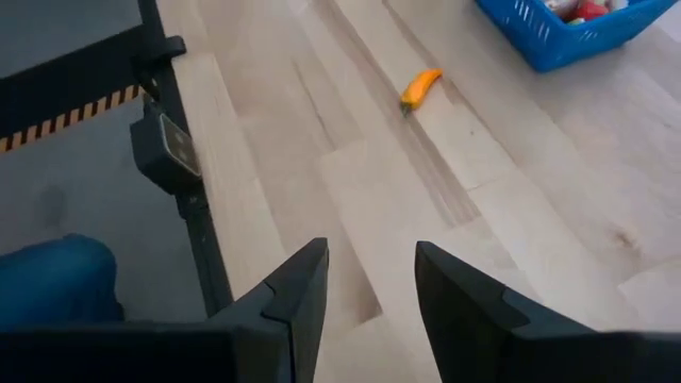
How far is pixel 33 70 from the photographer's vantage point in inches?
65.14

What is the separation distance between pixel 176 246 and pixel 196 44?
0.983 m

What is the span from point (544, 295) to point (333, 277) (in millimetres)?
137

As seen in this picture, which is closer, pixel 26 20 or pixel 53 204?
pixel 53 204

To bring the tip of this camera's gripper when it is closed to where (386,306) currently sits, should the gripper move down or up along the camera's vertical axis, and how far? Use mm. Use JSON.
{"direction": "down", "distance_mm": 56}

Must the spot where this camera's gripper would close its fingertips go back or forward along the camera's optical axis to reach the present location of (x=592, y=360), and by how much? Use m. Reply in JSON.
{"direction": "back", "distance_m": 0.068}

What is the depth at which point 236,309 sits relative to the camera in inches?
2.45

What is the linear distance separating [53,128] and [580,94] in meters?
1.884

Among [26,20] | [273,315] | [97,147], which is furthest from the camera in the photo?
[26,20]

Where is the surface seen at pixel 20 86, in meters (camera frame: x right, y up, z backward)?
(-1.512, 0.507, -1.614)

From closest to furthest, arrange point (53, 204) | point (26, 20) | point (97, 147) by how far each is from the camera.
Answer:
point (53, 204) → point (97, 147) → point (26, 20)

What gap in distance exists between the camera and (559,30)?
0.259m

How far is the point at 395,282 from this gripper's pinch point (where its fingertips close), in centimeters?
13.4

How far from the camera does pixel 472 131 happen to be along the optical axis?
0.917 feet

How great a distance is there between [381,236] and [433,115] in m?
0.116

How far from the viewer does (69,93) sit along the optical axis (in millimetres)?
1562

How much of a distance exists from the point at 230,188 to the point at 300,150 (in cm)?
6.5

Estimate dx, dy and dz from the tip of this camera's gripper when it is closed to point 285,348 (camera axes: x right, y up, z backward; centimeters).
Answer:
(-2.0, -0.6, 5.4)

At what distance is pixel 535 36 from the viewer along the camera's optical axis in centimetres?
28.3

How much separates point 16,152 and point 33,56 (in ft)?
1.927

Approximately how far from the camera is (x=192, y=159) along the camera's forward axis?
0.909 ft

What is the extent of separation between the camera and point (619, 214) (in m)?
0.237

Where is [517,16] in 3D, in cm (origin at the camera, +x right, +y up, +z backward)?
(14.9, 15.2, -29.2)

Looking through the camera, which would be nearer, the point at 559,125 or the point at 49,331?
the point at 49,331

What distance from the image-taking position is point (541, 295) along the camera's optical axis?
0.722 feet

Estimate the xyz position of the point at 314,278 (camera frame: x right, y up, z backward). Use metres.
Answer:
(-0.006, -0.019, -0.078)
